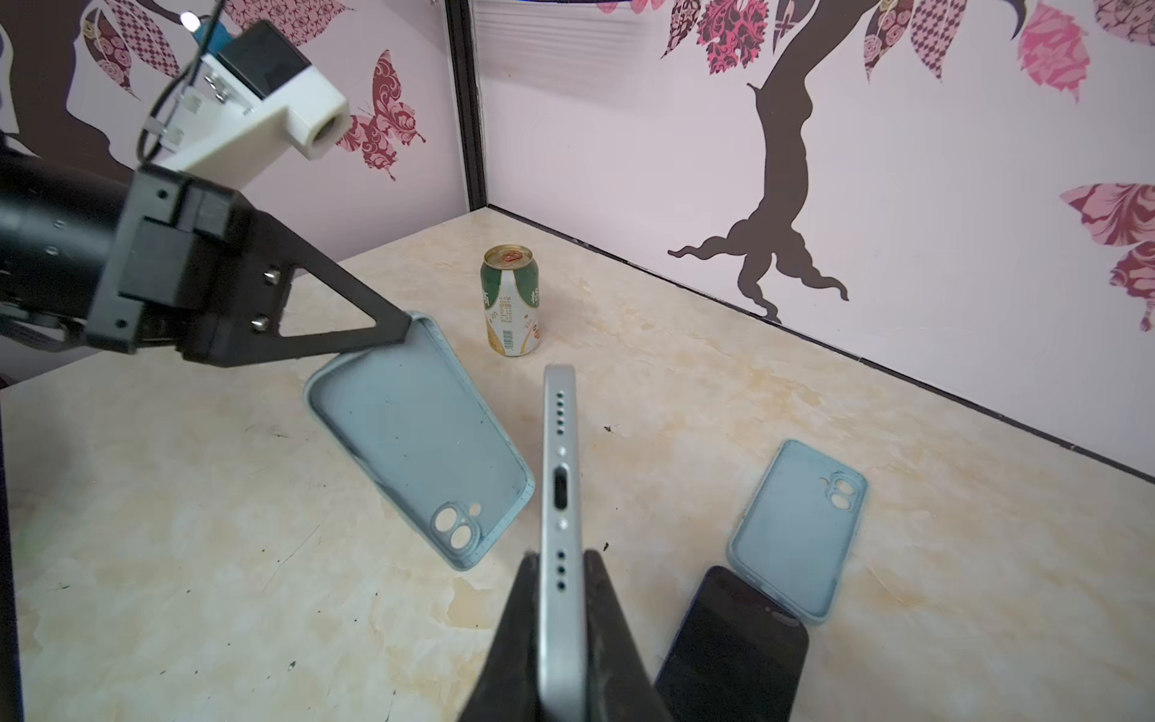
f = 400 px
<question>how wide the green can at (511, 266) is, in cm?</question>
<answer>6.2 centimeters</answer>
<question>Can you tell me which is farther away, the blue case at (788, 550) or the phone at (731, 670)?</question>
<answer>the blue case</answer>
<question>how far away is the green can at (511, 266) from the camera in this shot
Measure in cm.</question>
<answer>43.3 centimeters</answer>
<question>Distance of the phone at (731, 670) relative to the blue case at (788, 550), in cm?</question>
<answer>10.6 centimeters</answer>
